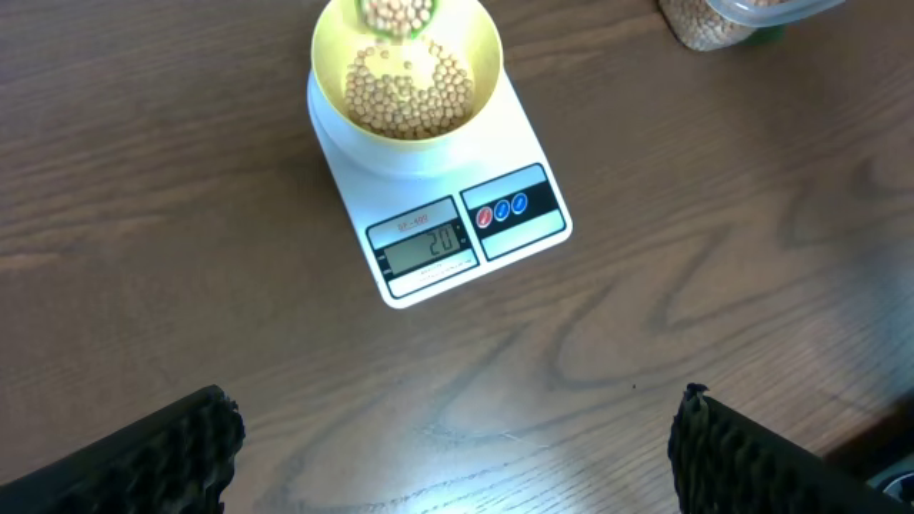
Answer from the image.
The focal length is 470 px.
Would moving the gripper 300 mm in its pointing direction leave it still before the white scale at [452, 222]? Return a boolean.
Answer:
false
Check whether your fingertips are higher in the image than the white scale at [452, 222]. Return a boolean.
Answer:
false
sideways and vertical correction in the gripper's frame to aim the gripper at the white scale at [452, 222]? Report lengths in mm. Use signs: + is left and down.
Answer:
6, 53
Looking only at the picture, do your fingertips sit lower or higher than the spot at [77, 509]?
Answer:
higher
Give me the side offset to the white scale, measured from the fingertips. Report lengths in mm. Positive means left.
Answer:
6
